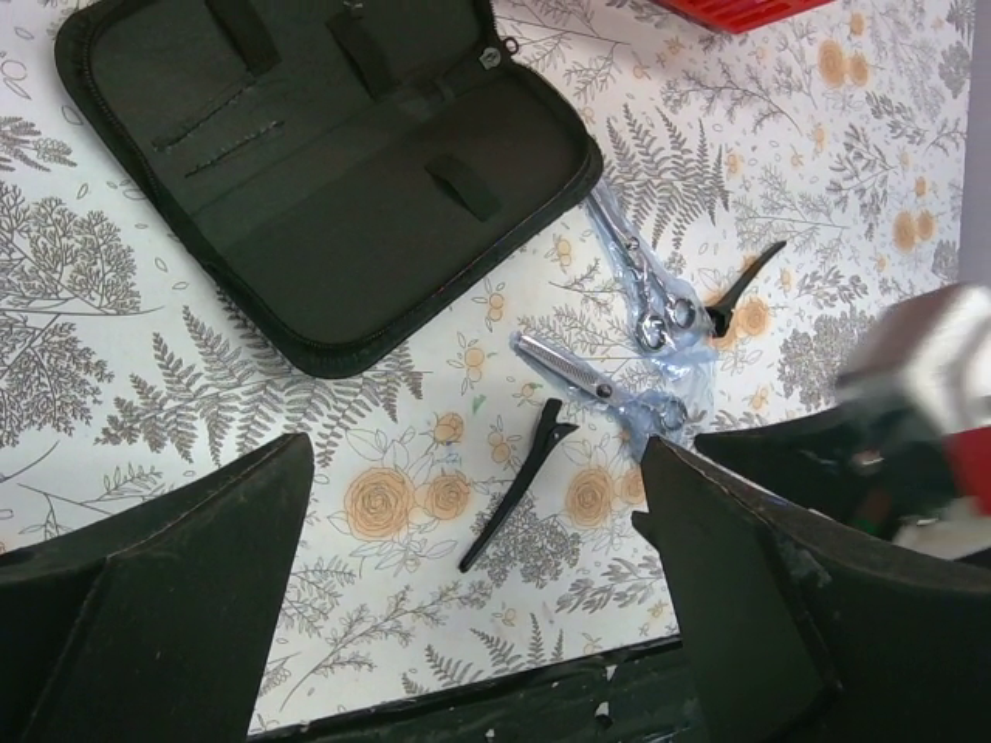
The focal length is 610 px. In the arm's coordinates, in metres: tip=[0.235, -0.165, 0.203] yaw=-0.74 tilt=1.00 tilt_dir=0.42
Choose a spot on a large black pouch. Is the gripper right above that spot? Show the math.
Large black pouch: pixel (349, 158)
Going straight down, the gripper lands at: (289, 413)
Gap right in the image ≈ 0.025 m
Gap up in the image ≈ 0.130 m
Image right, in the arm's axes = (cos(yaw), sin(yaw)) = (cos(-0.74), sin(-0.74)) = (0.738, -0.674)
Image up, in the arm's axes = (-sin(yaw), cos(yaw)) = (0.674, 0.738)
Move = gap right * image right + gap up * image up = 0.025 * (0.738, -0.674) + 0.130 * (0.674, 0.738) = (0.106, 0.079) m
Target = tip + move = (0.235, -0.165) + (0.106, 0.079) = (0.341, -0.086) m
Distance to move = sqrt(0.106^2 + 0.079^2) = 0.132 m
Lined up (within 0.02 m)? 0.132 >= 0.02, so no
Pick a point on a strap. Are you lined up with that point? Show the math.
Strap: pixel (452, 171)
Going straight down, the gripper lands at: (289, 413)
Gap right in the image ≈ 0.076 m
Gap up in the image ≈ 0.128 m
Image right, in the arm's axes = (cos(yaw), sin(yaw)) = (cos(-0.74), sin(-0.74)) = (0.738, -0.674)
Image up, in the arm's axes = (-sin(yaw), cos(yaw)) = (0.674, 0.738)
Move = gap right * image right + gap up * image up = 0.076 * (0.738, -0.674) + 0.128 * (0.674, 0.738) = (0.142, 0.043) m
Target = tip + move = (0.235, -0.165) + (0.142, 0.043) = (0.377, -0.122) m
Distance to move = sqrt(0.142^2 + 0.043^2) = 0.148 m
Lined up (within 0.02 m)? 0.148 >= 0.02, so no
